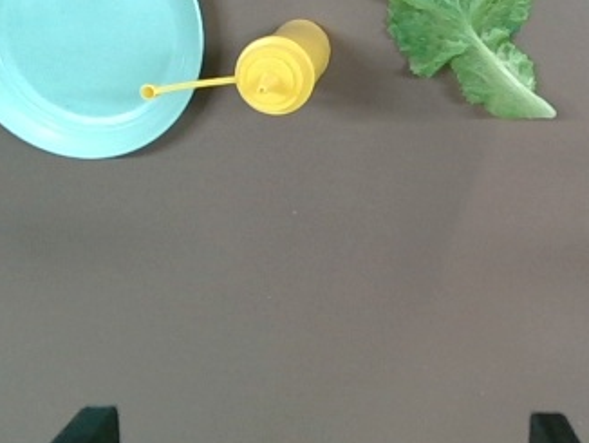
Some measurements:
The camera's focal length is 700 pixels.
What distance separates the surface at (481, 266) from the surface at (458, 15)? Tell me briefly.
Taking depth into account, the surface at (481, 266) and the surface at (458, 15) are 8.5 in apart.
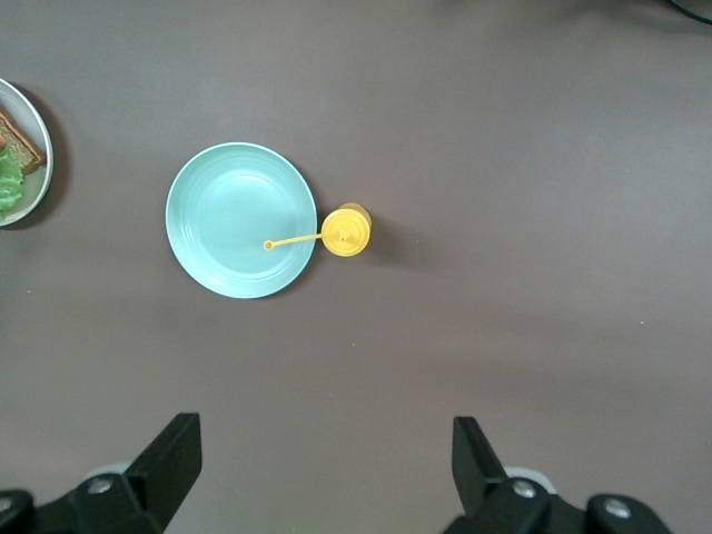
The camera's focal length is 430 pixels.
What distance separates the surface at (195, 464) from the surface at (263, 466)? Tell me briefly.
Taking depth into account, the surface at (195, 464) and the surface at (263, 466) are 21.6 in apart.
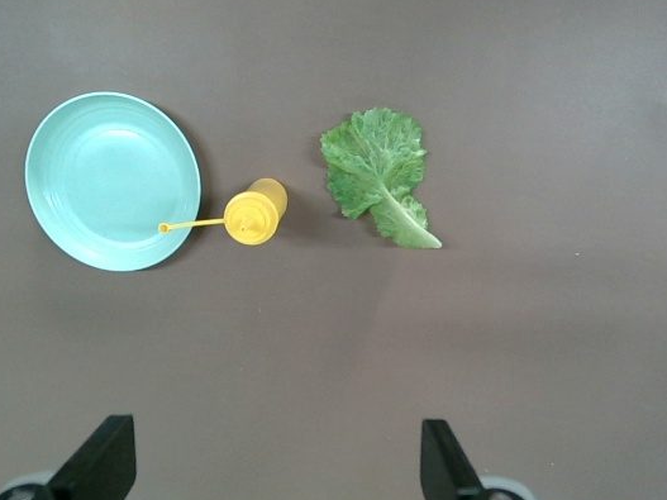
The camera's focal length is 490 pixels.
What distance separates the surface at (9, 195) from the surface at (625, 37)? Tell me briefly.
Taking depth into account, the surface at (9, 195) and the surface at (625, 37) are 28.1 in apart.
